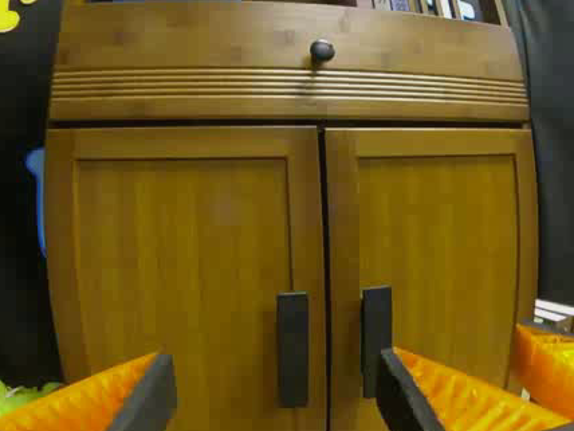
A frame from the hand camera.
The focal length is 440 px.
The depth of point column 331, row 122 is 45.6 cm.
Measured from the camera, point column 83, row 418 is 10.1 cm away.
A string stretched from point column 478, row 195 to point column 23, row 130 would measure 85.7 cm.
Between point column 23, row 130 and point column 478, row 195, the one closer to the camera is point column 478, row 195.
Seen from the camera, point column 449, row 282 lies at a depth of 48.2 cm.
A string stretched from point column 331, row 122 to point column 449, row 282 would measure 25.5 cm.
